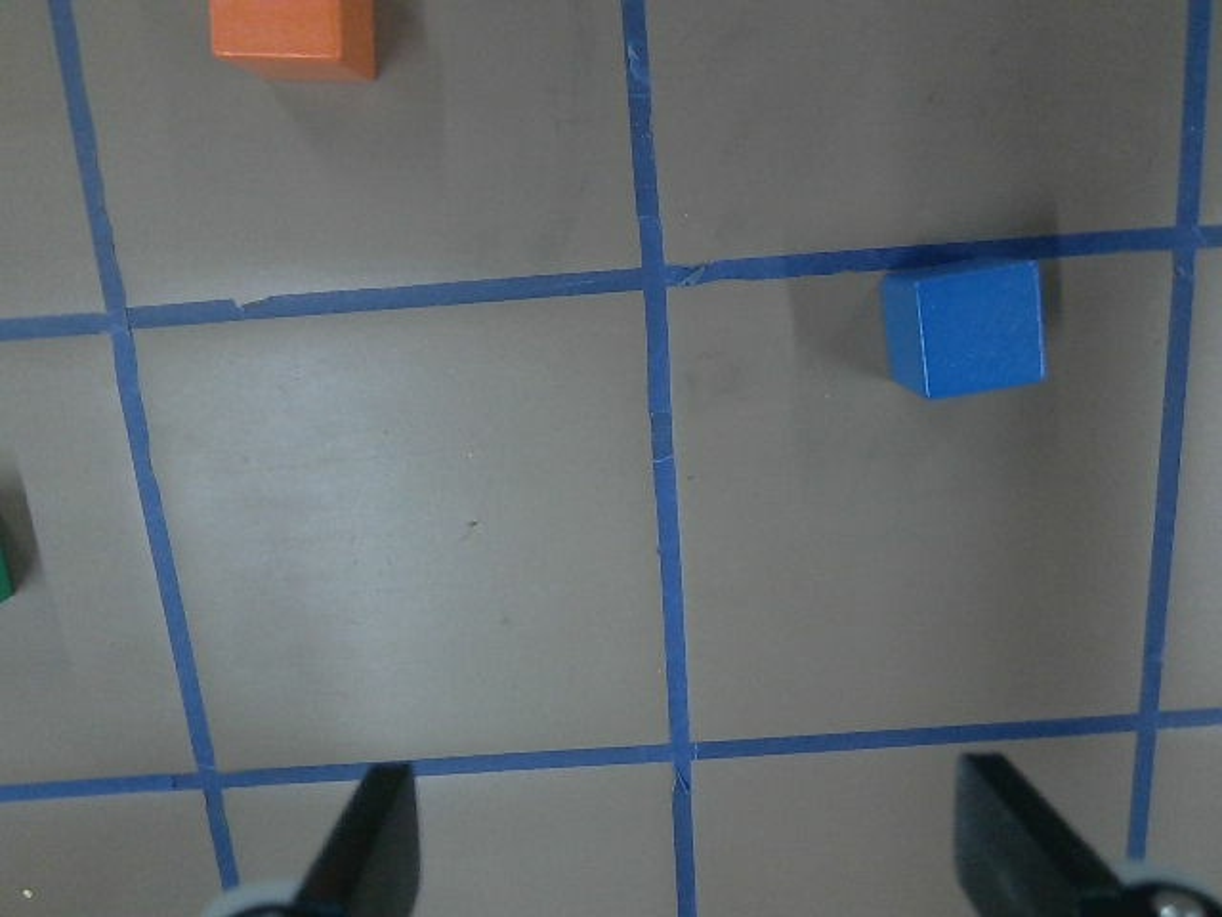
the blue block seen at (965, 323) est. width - 63 millimetres
